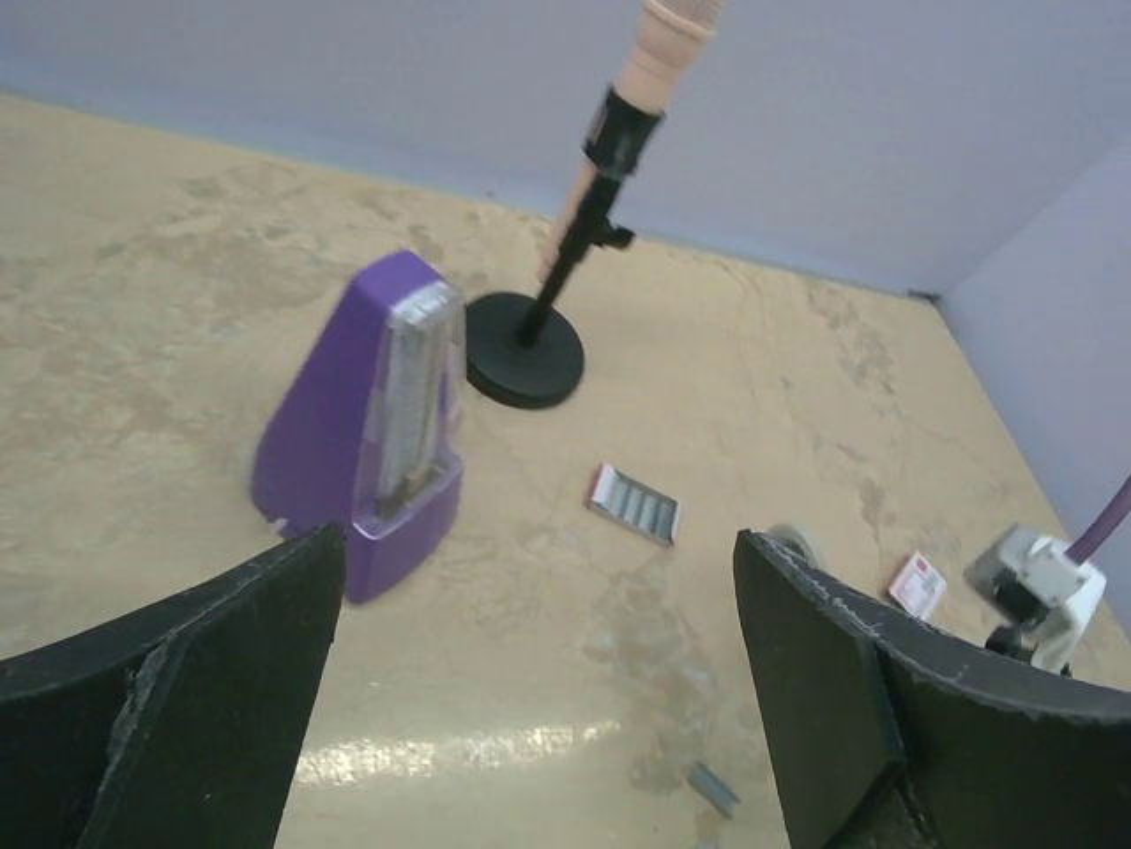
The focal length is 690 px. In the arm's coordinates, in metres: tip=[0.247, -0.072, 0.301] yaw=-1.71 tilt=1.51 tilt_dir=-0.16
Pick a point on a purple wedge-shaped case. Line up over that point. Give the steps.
Purple wedge-shaped case: pixel (324, 450)
Spot straight below the gripper: (355, 792)
Gap right in the image: about -0.054 m
Gap up in the image: about 0.135 m
Image right, in the arm's axes = (cos(yaw), sin(yaw)) = (cos(-1.71), sin(-1.71)) = (-0.139, -0.990)
Image up, in the arm's axes = (-sin(yaw), cos(yaw)) = (0.990, -0.139)
Move = gap right * image right + gap up * image up = -0.054 * (-0.139, -0.990) + 0.135 * (0.990, -0.139) = (0.141, 0.035) m
New position = tip + move = (0.247, -0.072) + (0.141, 0.035) = (0.388, -0.037) m
Length of the move = sqrt(0.141^2 + 0.035^2) = 0.145 m
Lined up to begin with (within 0.02 m)? 0.145 >= 0.02, so no
